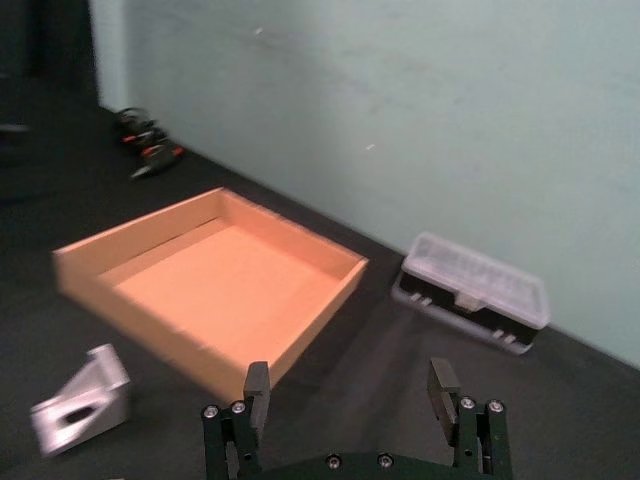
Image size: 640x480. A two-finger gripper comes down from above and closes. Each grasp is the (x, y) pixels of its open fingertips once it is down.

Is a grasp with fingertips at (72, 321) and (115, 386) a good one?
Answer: No

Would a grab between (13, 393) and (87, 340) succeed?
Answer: No

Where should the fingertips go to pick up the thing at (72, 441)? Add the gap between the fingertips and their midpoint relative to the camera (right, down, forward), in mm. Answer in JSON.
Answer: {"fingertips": [[27, 408], [151, 397]], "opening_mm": 69, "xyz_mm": [-143, 102, 248]}

